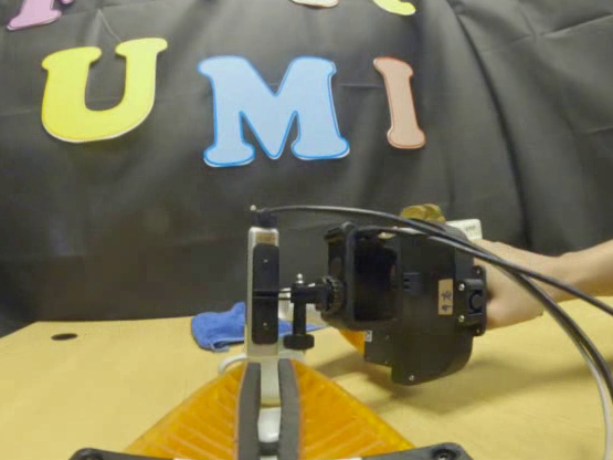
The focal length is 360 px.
> quick q: the point at [552, 351] under 60 centimetres from the cam?
yes
> I'm trying to figure out if the point at [131, 268] or the point at [471, 14] is closer to the camera. Which?
the point at [131, 268]
> Say the depth of the point at [67, 368].
about 41.8 centimetres
> Give me the depth of the point at [83, 39].
about 69.7 centimetres
> Say the depth of the point at [53, 70].
about 65.8 centimetres
> Depth reading at the point at [24, 173]?
about 64.7 centimetres
> What's the length of the vector from the point at [552, 351] to the point at [67, 368]?
about 67.5 centimetres
> Next, the distance between the point at [83, 39] and the point at [471, 14].
about 128.5 centimetres
